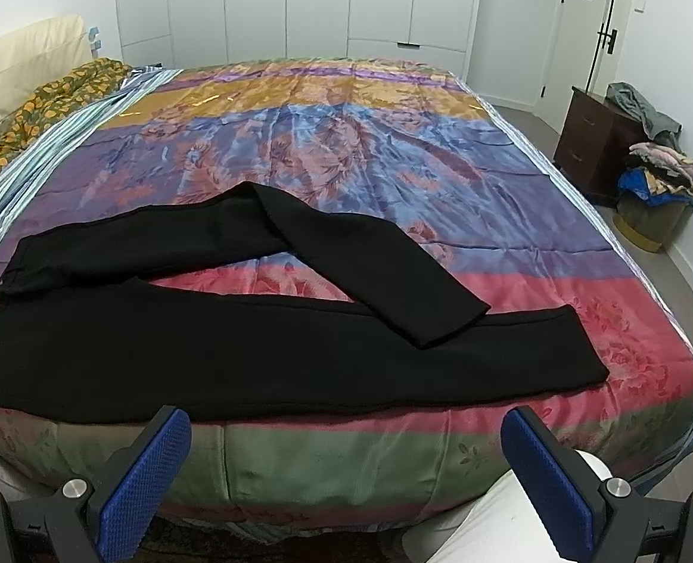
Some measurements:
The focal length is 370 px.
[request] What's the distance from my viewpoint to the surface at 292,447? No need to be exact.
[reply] about 30 centimeters
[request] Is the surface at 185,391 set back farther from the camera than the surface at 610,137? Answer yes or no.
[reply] no
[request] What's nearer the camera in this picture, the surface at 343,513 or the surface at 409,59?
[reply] the surface at 343,513
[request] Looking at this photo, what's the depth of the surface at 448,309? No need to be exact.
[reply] about 43 centimeters
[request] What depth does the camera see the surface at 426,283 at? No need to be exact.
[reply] about 46 centimeters
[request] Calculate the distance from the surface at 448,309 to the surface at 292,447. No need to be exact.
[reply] about 24 centimeters
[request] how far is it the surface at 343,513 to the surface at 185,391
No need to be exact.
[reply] about 20 centimeters
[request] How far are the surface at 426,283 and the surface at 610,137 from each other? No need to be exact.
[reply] about 166 centimeters
